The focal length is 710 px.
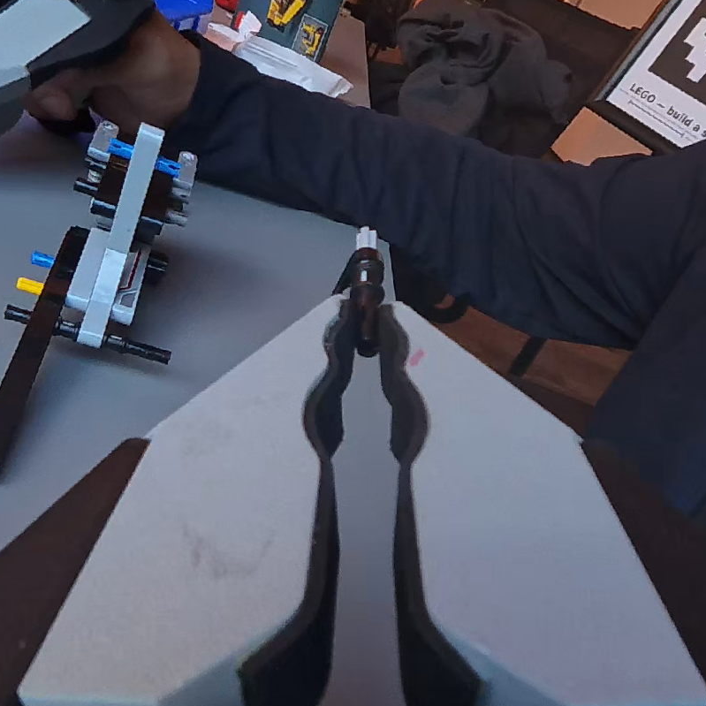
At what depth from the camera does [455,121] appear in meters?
1.238

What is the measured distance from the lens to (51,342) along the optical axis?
26.7 cm

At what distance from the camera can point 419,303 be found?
638mm

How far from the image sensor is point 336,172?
19.41 inches

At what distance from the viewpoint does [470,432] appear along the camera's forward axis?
0.316 ft

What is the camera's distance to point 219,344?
1.032 ft
